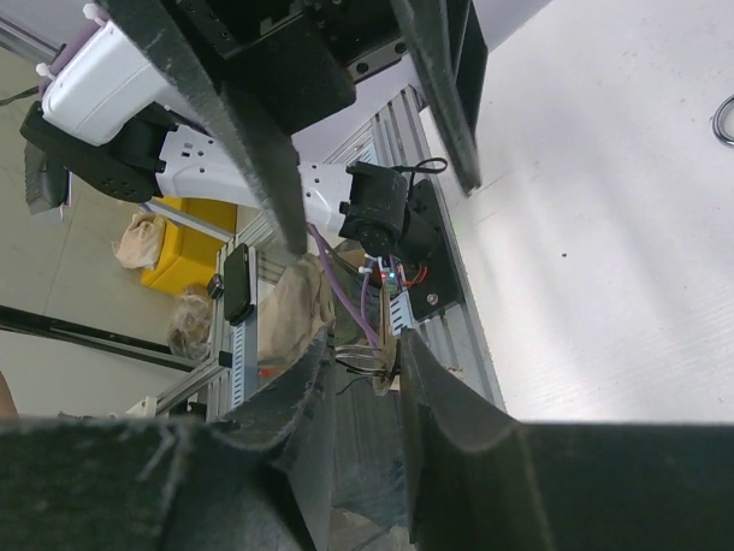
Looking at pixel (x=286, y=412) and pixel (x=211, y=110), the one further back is pixel (x=211, y=110).
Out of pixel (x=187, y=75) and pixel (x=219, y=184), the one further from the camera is pixel (x=219, y=184).
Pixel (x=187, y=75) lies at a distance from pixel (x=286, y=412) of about 5.6 in.
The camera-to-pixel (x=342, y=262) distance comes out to 28.1 in.
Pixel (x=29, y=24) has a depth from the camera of 24.4 in.
